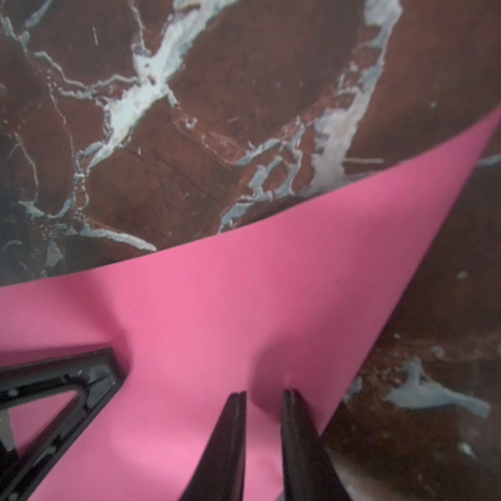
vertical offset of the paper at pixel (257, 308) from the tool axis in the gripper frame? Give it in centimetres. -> up by 2.7
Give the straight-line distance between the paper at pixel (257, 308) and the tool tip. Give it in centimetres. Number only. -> 3.1
